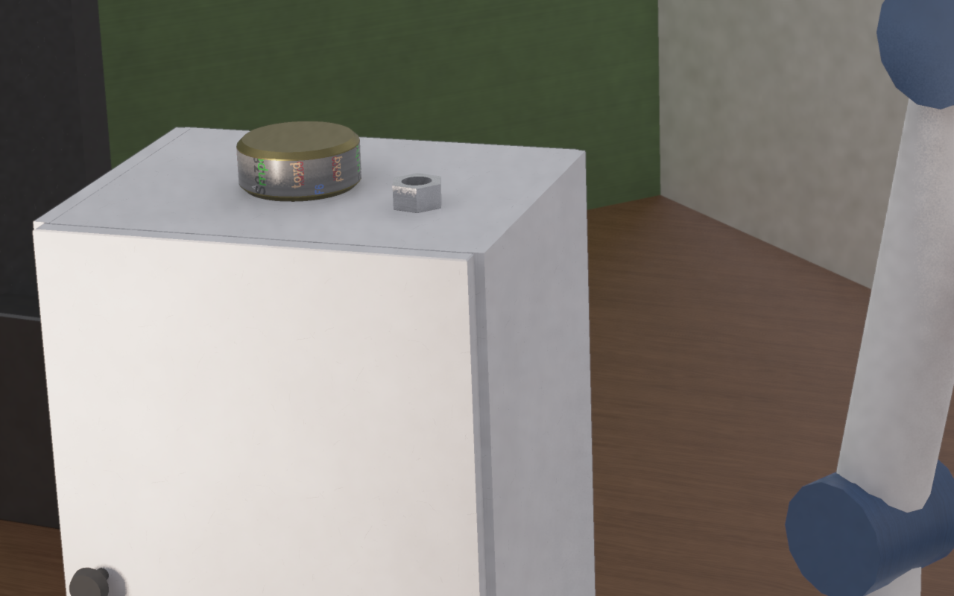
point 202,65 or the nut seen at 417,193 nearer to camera The nut seen at 417,193
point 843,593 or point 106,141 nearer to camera Point 843,593
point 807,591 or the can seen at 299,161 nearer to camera The can seen at 299,161
